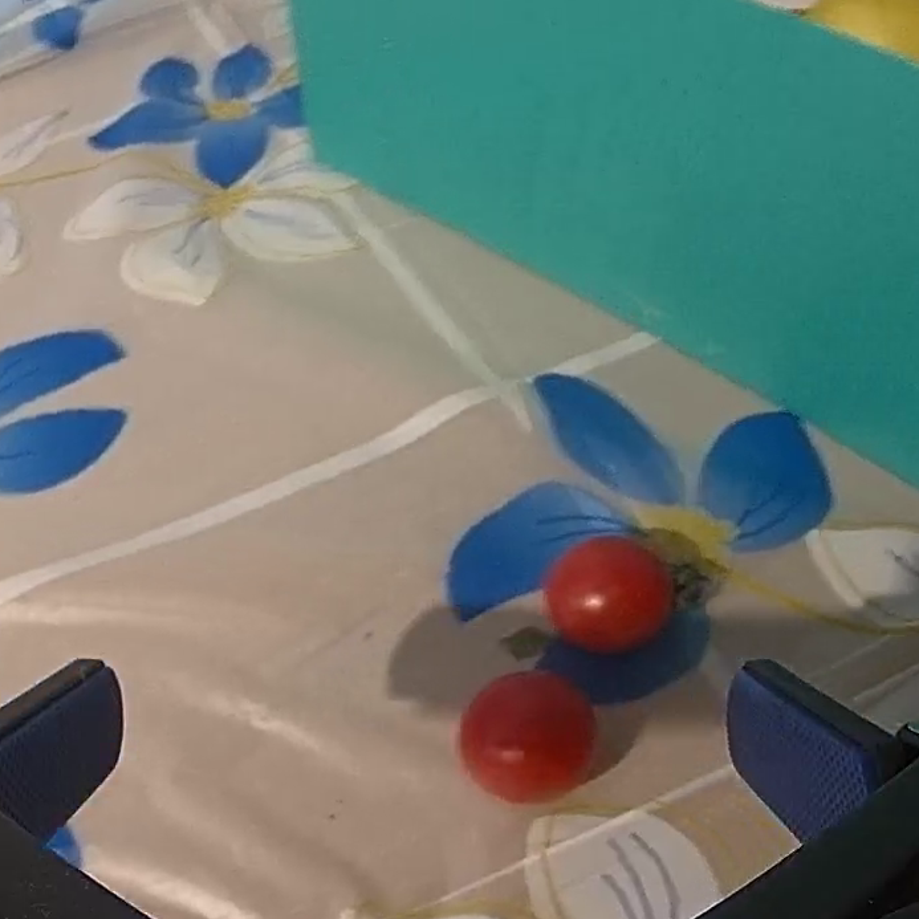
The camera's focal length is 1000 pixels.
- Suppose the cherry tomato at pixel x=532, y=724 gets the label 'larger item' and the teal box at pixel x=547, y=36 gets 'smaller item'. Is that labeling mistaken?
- yes
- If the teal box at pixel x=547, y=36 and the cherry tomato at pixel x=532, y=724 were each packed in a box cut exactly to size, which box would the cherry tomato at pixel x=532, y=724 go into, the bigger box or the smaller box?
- the smaller box
